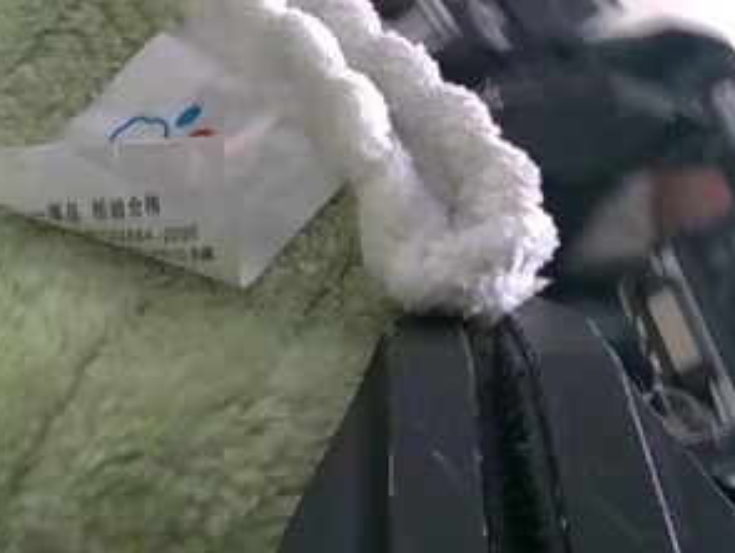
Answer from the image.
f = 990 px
[request] Along the camera's optical axis, how much farther is the small white label at (148, 190) than the spot at pixel (536, 514)?
(A) 2 cm (B) 4 cm (C) 10 cm (D) 6 cm
[reply] (B) 4 cm
[request] How far is the small white label at (148, 190) away from the spot at pixel (53, 185)? I need it in centimetres. No need to be exact.
[reply] 1 cm.
[request] I want to know how far the spot at pixel (424, 185) is from the camera.
(A) 2 cm (B) 19 cm (C) 5 cm (D) 9 cm
[reply] (D) 9 cm
